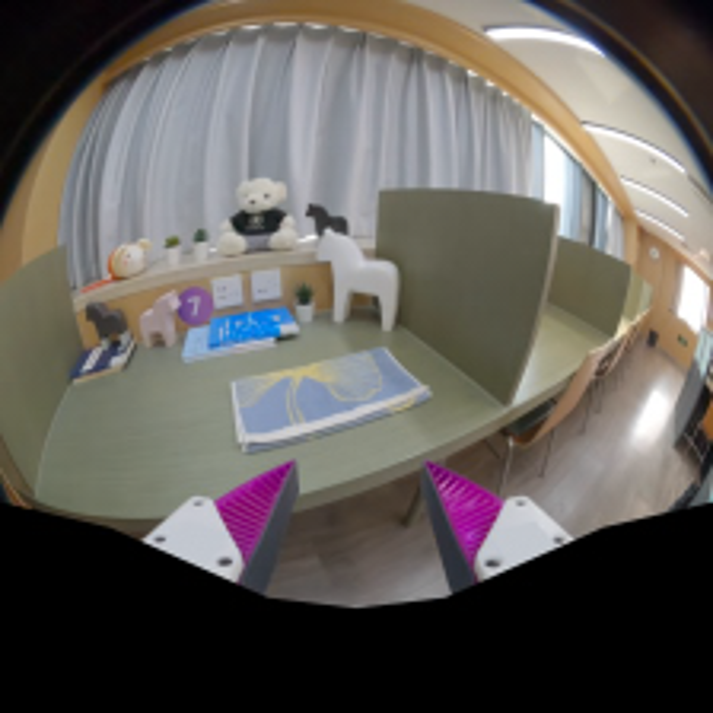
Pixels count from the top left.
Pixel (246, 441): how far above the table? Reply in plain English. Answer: It's 17mm up.
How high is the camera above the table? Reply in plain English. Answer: The camera is at 335mm.
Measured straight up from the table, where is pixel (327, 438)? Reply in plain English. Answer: Its height is 0mm.
